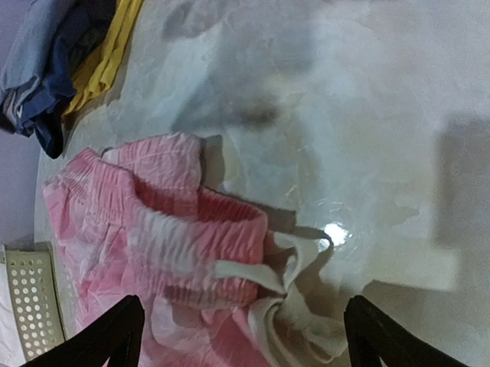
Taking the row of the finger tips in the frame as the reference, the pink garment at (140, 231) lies above it.
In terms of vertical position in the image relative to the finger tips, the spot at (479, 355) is further down.
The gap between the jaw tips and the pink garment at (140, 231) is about 5.8 cm.
